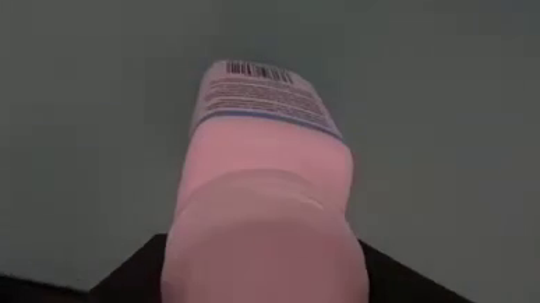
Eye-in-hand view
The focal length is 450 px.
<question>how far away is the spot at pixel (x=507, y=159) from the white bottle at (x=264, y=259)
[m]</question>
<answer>0.127</answer>
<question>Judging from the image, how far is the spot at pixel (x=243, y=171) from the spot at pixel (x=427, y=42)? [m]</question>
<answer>0.093</answer>
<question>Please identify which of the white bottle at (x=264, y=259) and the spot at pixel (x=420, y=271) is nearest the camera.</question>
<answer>white bottle at (x=264, y=259)</answer>
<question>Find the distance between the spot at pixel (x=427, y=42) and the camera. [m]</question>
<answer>0.148</answer>
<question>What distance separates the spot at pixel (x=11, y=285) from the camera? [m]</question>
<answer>0.156</answer>
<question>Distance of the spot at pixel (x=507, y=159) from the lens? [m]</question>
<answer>0.168</answer>
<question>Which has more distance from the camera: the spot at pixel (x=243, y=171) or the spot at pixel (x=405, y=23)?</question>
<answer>spot at pixel (x=405, y=23)</answer>
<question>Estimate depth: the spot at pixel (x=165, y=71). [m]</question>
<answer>0.139</answer>
